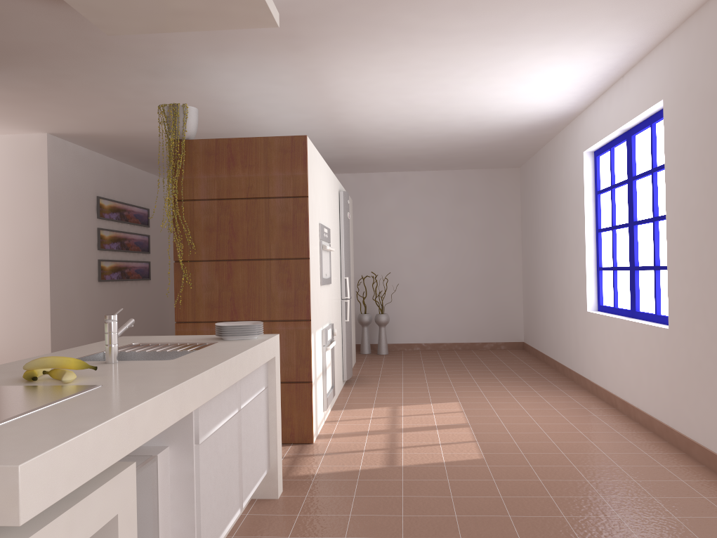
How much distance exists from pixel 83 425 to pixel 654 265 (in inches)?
158

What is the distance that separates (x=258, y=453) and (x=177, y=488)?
2.71 ft

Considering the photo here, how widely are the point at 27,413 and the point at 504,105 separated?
469 centimetres

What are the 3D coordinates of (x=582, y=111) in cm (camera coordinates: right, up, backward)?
(200, 141, -556)

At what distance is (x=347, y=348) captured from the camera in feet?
19.9

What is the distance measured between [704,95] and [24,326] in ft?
19.3

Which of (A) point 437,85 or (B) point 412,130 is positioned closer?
(A) point 437,85

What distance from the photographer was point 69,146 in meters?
6.34

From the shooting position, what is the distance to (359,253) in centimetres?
874

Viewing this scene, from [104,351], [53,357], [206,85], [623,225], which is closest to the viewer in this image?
[53,357]

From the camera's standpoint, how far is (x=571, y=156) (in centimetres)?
599

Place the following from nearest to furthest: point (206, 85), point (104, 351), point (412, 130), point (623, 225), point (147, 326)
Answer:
point (104, 351), point (206, 85), point (623, 225), point (412, 130), point (147, 326)

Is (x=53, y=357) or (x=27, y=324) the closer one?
(x=53, y=357)

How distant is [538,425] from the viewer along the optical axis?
4385mm

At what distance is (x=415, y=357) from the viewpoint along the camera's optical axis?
7934 mm

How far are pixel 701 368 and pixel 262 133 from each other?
4.37 metres

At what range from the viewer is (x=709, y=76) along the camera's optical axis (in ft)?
10.8

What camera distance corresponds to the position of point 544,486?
3150 mm

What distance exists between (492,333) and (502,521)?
19.7 ft

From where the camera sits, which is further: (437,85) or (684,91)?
(437,85)

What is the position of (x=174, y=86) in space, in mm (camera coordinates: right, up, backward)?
(-1348, 1341, -4565)

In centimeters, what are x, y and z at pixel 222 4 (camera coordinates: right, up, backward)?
(-63, 123, -289)

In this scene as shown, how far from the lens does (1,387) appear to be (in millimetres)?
1736
